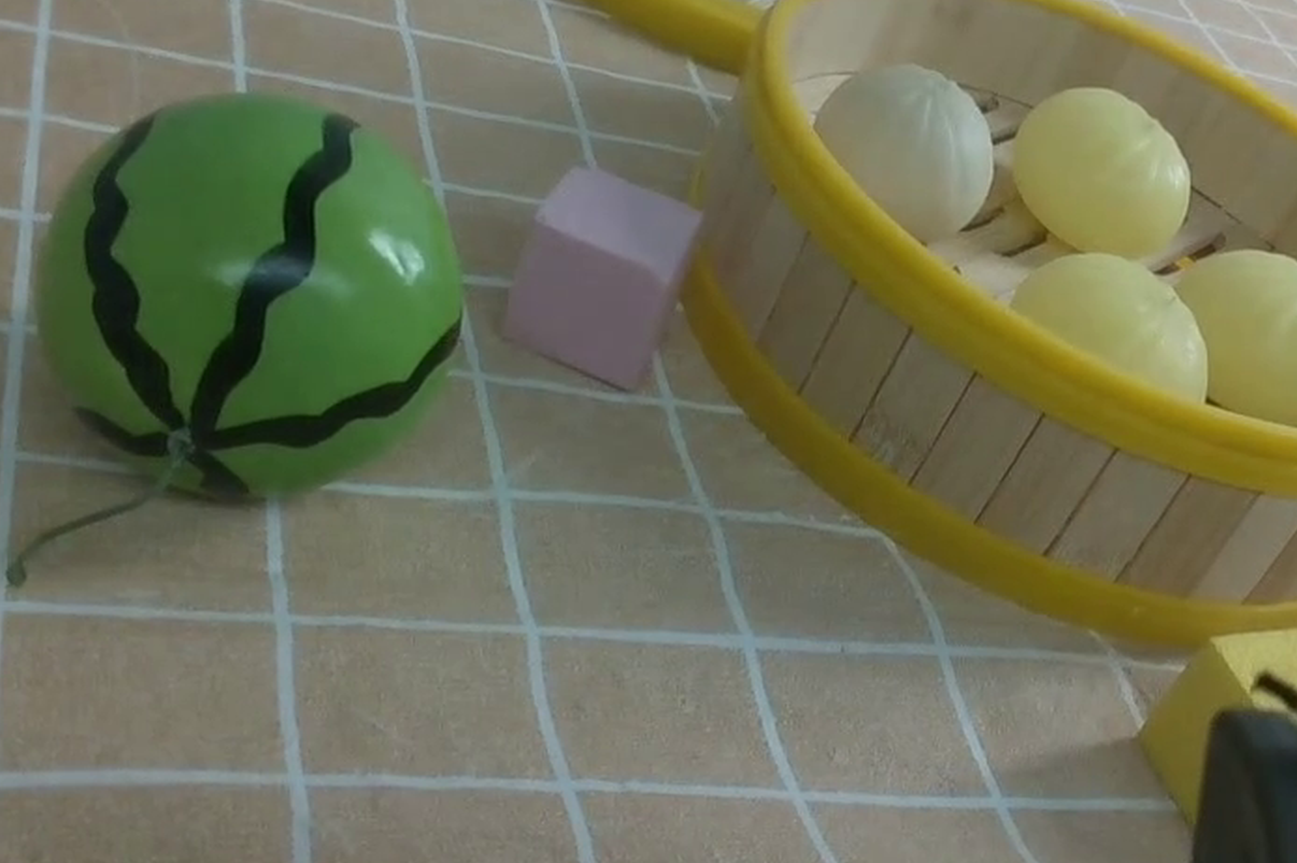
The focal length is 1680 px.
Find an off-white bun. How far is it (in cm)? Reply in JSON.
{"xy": [907, 148], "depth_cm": 43.7}
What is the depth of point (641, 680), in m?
0.336
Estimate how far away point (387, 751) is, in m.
0.300
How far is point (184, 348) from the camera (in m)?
0.289
